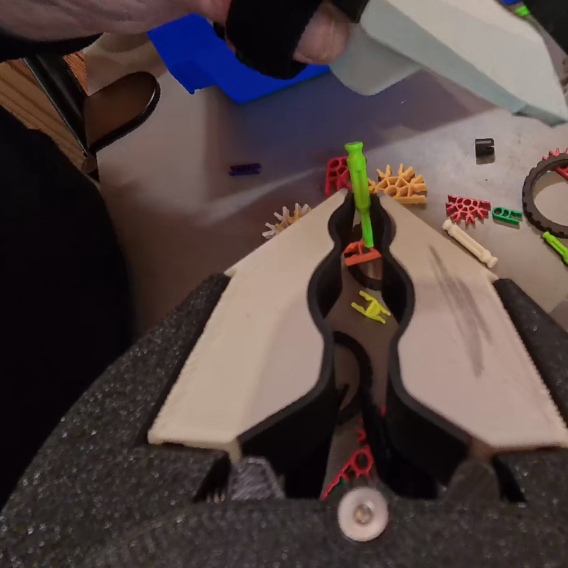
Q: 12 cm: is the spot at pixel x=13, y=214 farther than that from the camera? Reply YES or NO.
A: YES
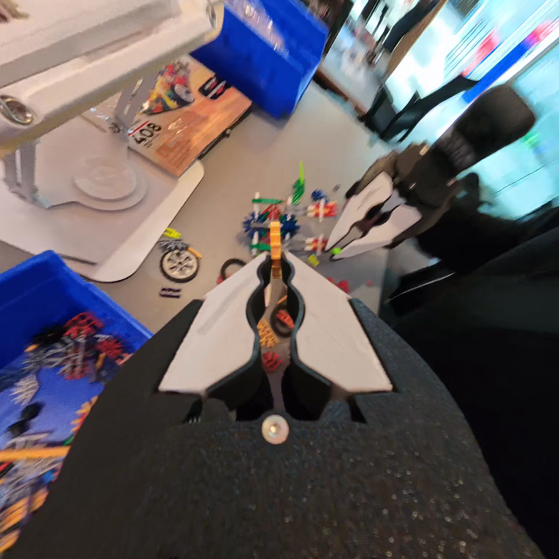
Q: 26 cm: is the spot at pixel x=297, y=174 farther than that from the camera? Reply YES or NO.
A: YES
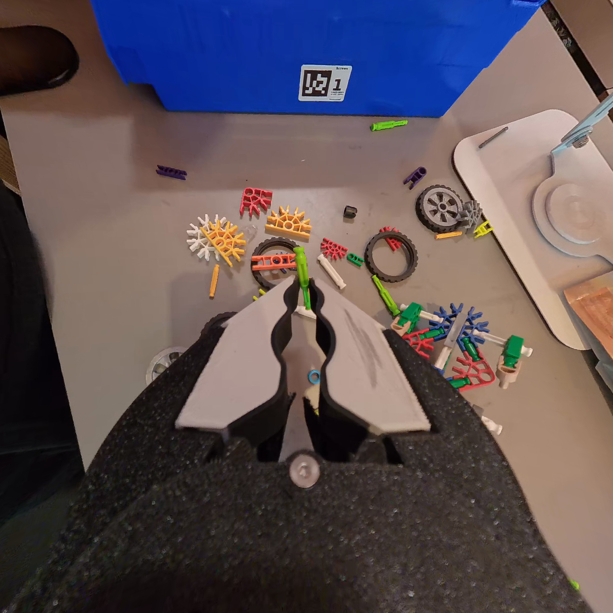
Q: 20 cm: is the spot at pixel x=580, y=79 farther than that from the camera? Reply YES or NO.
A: YES
